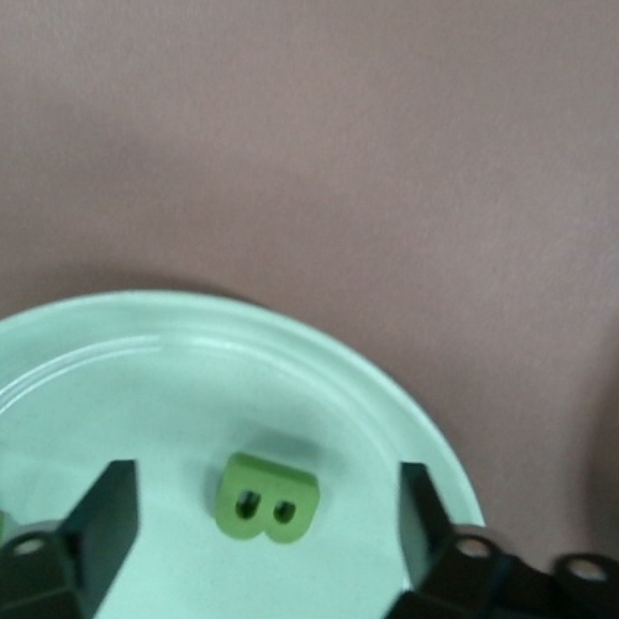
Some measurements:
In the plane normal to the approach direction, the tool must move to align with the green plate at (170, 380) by 31 millimetres to the left and 33 millimetres up.
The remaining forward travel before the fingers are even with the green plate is 14 millimetres.
